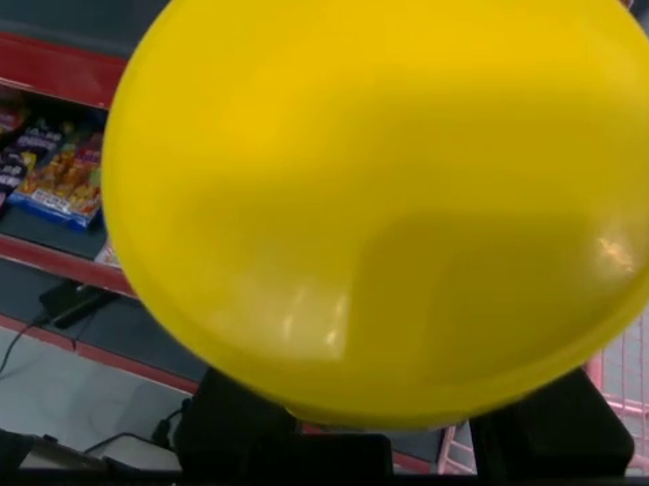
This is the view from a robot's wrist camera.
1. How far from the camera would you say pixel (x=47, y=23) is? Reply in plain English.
The camera sees pixel (x=47, y=23) at a depth of 35.3 cm.
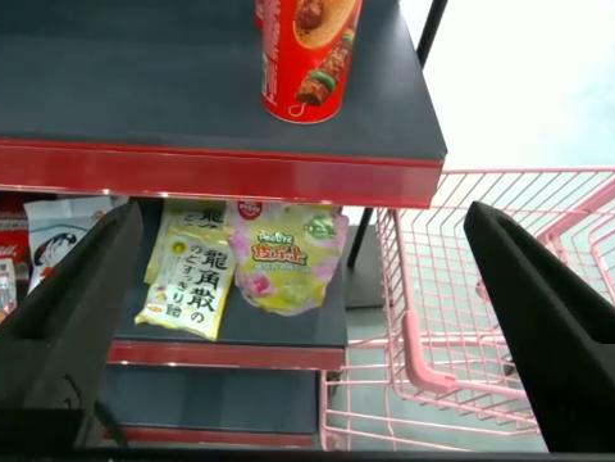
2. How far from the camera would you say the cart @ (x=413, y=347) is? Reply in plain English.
The camera sees the cart @ (x=413, y=347) at a depth of 46.8 cm.
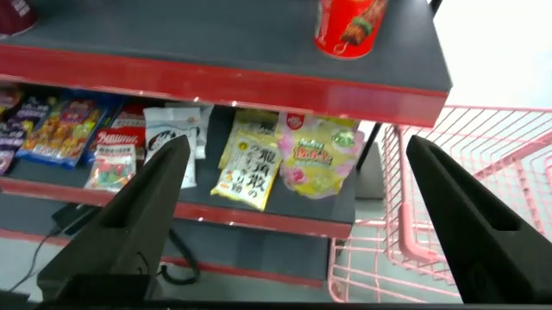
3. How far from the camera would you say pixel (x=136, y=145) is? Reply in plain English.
The camera sees pixel (x=136, y=145) at a depth of 69.5 cm.
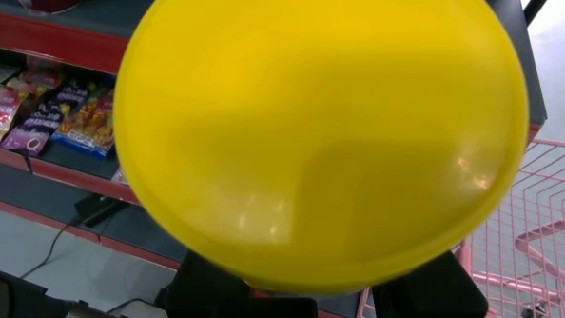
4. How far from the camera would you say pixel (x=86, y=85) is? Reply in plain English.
The camera sees pixel (x=86, y=85) at a depth of 85.4 cm.
